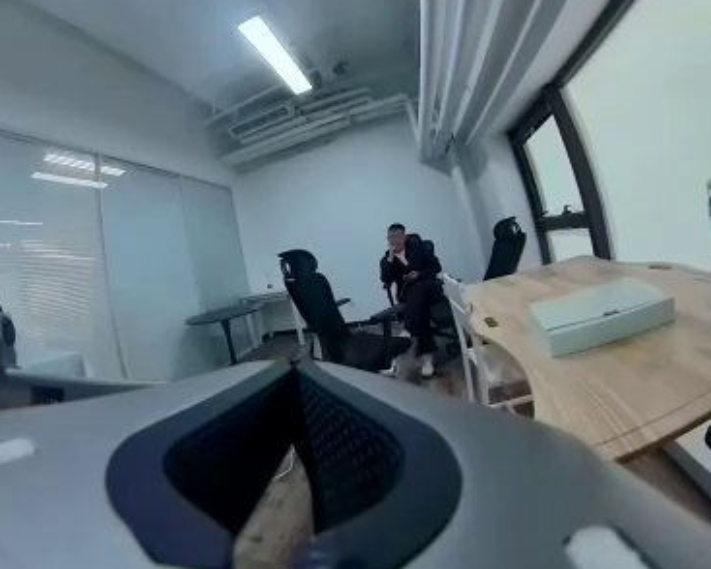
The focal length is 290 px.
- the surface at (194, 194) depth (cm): 308
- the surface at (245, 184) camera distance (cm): 392
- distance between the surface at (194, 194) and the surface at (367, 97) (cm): 250
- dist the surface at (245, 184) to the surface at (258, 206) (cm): 42
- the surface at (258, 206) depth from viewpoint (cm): 393
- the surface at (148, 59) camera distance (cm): 190
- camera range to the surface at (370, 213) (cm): 368
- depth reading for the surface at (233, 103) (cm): 311
